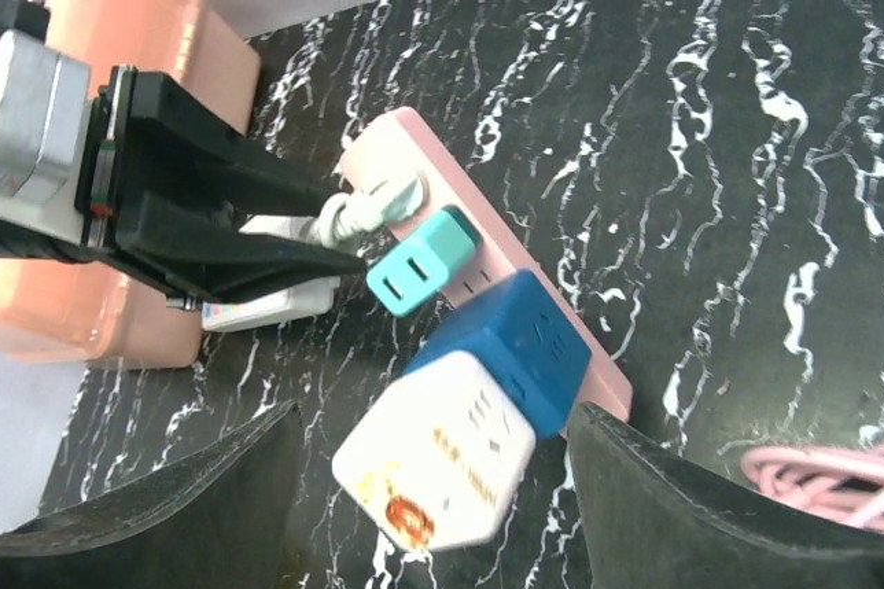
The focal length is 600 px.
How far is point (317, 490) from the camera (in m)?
0.50
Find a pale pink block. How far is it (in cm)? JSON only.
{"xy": [398, 144], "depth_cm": 28.1}
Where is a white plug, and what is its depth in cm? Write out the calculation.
Location: (430, 460)
Edges: (383, 394), (501, 522)
Apparent size = √((501 − 383)² + (522 − 394)²) = 174 px
Physical size ≈ 6.9 cm
Depth = focal length × physical size ÷ apparent size = 600 × 6.9 ÷ 174 = 23.8 cm
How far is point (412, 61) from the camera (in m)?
0.58
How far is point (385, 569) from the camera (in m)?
0.44
